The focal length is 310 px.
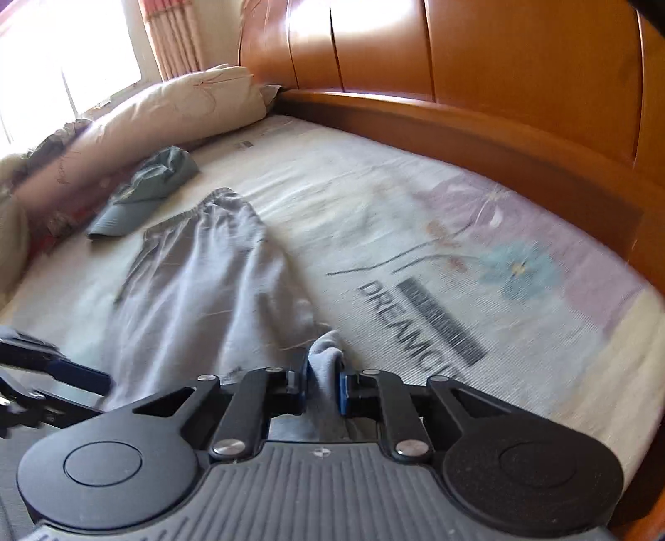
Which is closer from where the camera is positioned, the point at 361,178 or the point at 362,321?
the point at 362,321

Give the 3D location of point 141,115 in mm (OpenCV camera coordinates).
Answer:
(-465, -434, 599)

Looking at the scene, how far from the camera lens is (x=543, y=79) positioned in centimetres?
16.6

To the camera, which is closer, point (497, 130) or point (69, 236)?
point (497, 130)

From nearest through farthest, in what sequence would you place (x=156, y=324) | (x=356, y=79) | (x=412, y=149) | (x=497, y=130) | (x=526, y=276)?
(x=526, y=276)
(x=156, y=324)
(x=497, y=130)
(x=412, y=149)
(x=356, y=79)

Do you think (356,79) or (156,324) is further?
(356,79)

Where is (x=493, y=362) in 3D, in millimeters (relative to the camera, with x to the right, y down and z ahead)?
(86, 38, 136)

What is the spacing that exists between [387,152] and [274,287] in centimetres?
28.7

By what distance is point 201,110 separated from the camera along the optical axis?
635mm

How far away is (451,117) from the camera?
273mm

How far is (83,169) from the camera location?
57.1cm

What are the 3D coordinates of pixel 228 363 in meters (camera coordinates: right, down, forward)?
(-0.052, 0.042, 0.160)

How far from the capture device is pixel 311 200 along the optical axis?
12.14 inches

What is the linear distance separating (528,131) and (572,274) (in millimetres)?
127

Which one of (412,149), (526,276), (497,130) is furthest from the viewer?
(412,149)

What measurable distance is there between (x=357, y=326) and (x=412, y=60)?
346mm

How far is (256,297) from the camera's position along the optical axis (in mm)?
188

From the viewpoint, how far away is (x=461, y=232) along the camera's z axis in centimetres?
21.9

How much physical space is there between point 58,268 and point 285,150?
45.0cm

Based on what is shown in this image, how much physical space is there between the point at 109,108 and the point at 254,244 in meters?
2.527

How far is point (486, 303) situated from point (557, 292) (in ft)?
0.179

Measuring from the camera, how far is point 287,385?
0.313 ft

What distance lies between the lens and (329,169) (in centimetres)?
36.7
